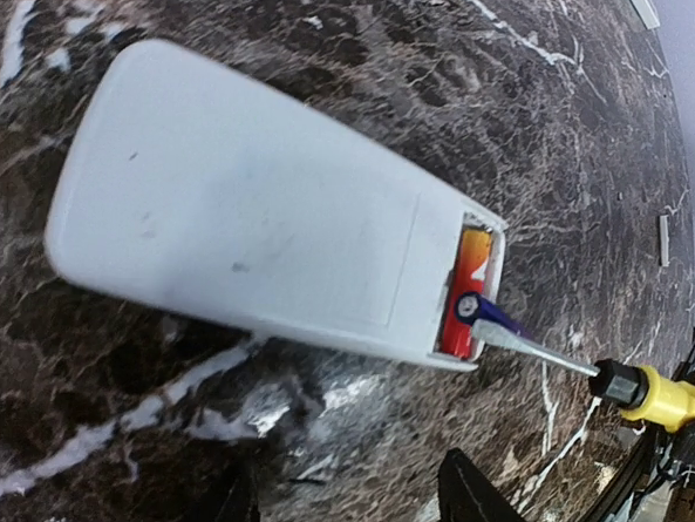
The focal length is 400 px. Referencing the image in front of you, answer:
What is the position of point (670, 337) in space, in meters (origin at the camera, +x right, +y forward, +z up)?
(0.364, 0.346, -0.086)

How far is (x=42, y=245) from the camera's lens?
0.07m

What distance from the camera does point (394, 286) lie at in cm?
10.4

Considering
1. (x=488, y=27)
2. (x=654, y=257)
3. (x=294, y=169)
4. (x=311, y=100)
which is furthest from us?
(x=654, y=257)

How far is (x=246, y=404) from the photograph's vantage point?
10.1 cm

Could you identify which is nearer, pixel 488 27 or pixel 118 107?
pixel 118 107

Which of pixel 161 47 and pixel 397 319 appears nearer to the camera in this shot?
pixel 161 47

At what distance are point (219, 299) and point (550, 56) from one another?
0.22m

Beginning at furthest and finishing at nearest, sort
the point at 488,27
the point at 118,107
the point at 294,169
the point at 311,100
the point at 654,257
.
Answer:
the point at 654,257 → the point at 488,27 → the point at 311,100 → the point at 294,169 → the point at 118,107

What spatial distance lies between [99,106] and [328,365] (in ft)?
0.29

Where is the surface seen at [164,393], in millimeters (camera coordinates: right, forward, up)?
(-45, 89, -33)

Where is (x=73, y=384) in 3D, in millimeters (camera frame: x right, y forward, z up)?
(-65, 77, -29)

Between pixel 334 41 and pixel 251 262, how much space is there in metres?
0.08

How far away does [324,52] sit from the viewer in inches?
4.43

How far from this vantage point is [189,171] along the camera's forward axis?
74 mm

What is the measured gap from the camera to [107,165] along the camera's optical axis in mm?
65

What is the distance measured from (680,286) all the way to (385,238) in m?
0.47

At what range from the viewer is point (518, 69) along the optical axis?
0.556 feet

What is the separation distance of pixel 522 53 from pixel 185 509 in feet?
0.77

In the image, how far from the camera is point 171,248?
0.239 feet

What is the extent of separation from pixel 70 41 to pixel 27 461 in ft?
0.35

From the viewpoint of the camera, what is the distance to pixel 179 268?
74 mm

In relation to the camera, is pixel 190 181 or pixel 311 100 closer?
pixel 190 181
